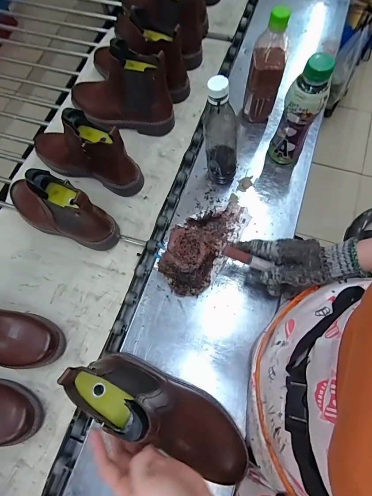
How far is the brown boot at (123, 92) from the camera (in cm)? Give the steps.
Endpoints: (71, 94), (170, 94)
Real size ≈ 20.9 cm
Size in the image = 170 - 71 = 99 px
Focal length ≈ 290 px
Depth = focal length * real size / size in the image = 290 * 20.9 / 99 = 61.2 cm
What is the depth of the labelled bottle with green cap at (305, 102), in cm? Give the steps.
Endpoints: (328, 53), (273, 161)
Real size ≈ 21.3 cm
Size in the image = sqrt((328 - 273)^2 + (161 - 53)^2) = 121 px
Depth = focal length * real size / size in the image = 290 * 21.3 / 121 = 51.0 cm
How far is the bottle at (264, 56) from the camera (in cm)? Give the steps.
Endpoints: (280, 5), (256, 123)
Real size ≈ 22.8 cm
Size in the image = sqrt((280 - 256)^2 + (123 - 5)^2) = 120 px
Depth = focal length * real size / size in the image = 290 * 22.8 / 120 = 55.1 cm
